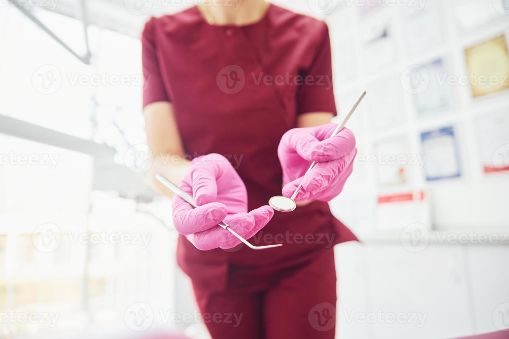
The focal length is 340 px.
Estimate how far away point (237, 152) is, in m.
0.70
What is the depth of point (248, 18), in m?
0.75
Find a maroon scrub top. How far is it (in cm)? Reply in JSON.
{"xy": [245, 118], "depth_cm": 69.6}
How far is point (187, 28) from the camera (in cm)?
75.3
